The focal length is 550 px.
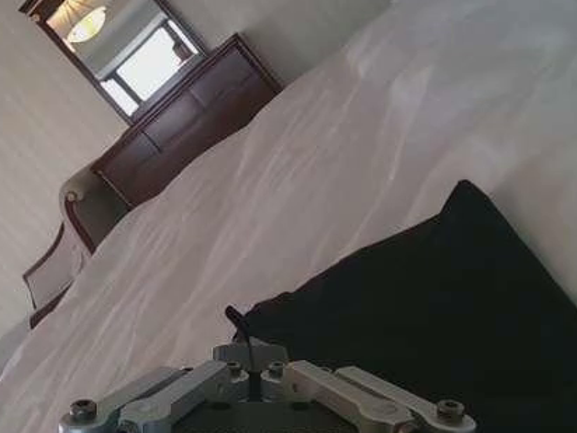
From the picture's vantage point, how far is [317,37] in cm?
344.8

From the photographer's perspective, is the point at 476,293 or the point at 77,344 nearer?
the point at 476,293

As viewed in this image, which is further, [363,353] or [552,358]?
[363,353]

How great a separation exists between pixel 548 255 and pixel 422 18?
0.672 m

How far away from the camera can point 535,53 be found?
47.9cm

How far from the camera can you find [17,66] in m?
3.426

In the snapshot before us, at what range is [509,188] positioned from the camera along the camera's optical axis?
1.134 ft

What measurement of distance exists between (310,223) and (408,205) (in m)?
0.125

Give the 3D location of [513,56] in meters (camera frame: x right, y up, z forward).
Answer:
(0.195, 0.139, 0.508)

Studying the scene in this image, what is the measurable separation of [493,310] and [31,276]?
4.064 m

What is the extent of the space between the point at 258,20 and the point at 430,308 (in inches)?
131.93

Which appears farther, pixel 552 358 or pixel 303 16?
pixel 303 16

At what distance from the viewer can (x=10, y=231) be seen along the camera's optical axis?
149.21 inches

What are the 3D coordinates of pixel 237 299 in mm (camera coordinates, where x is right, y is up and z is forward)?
(-47, -75, 494)

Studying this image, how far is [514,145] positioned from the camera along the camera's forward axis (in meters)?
0.373

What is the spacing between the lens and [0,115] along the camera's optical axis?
3523 mm

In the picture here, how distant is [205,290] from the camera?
1.865ft

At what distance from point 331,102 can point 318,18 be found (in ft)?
8.886

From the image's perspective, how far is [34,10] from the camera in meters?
3.260

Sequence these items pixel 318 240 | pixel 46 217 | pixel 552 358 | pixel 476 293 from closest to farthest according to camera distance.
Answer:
pixel 552 358, pixel 476 293, pixel 318 240, pixel 46 217

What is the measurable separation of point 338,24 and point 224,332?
3255 mm

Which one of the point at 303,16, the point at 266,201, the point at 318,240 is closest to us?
the point at 318,240

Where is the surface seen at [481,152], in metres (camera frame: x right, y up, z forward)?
(0.134, 0.045, 0.405)
